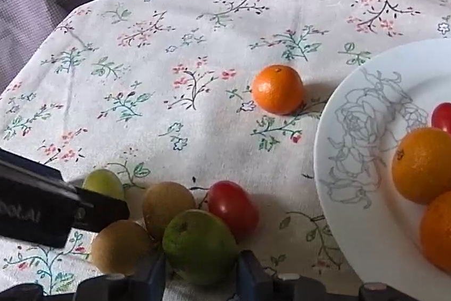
The green fruit at (199, 246) measures 1.1 inches across.
The depth of the green fruit at (199, 246) is 5.5 inches.
Ranking the red cherry tomato at (229, 201) and the orange at (428, 164) by depth, the farther comes out as the red cherry tomato.
The distance separating the green fruit at (199, 246) and the orange at (428, 164) is roughly 3.8 inches.
